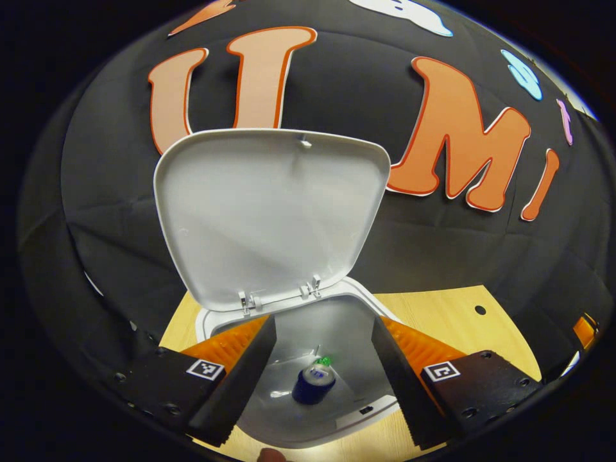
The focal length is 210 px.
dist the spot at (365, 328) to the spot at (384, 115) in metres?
about 0.380 m
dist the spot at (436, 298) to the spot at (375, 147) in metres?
about 0.718 m
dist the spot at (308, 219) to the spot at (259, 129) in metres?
about 0.107 m
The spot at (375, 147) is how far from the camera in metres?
about 0.172 m
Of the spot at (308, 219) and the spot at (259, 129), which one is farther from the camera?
the spot at (308, 219)
